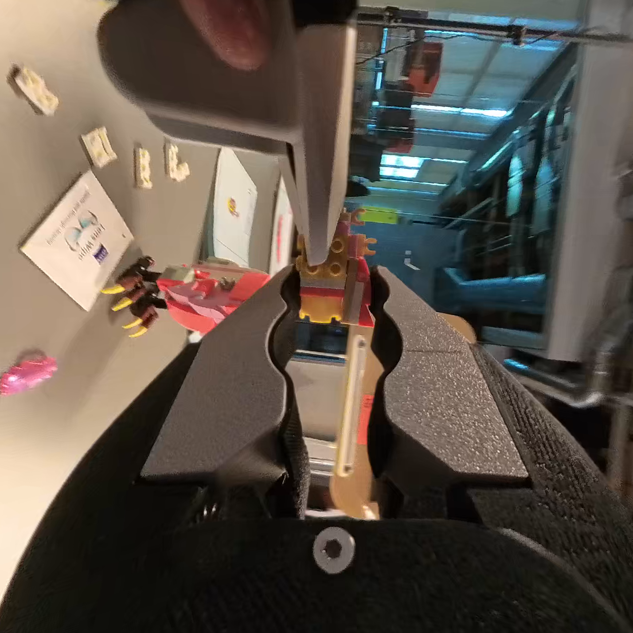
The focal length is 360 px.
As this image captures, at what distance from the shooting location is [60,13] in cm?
16.1

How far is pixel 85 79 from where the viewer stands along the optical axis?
0.180m

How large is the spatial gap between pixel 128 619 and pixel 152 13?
114mm

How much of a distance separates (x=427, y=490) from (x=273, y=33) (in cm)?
10.7

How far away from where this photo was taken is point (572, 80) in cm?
313.5

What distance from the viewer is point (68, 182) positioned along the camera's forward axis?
0.592ft

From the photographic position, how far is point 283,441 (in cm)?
7.3

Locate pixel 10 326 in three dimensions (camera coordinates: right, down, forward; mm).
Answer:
(-131, 4, 162)

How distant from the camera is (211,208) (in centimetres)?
33.9

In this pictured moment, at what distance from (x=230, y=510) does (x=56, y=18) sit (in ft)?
0.707

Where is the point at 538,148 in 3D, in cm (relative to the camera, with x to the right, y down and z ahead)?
(257.3, -194.6, 389.1)

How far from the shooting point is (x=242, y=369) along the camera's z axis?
0.088 m

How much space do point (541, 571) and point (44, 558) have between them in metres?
0.071

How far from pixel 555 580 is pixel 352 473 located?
1.841ft

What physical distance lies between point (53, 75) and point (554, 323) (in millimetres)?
3269

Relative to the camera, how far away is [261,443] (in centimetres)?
7.1

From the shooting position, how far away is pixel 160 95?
0.291ft

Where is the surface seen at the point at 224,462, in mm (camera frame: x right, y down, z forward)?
(-16, 27, 68)
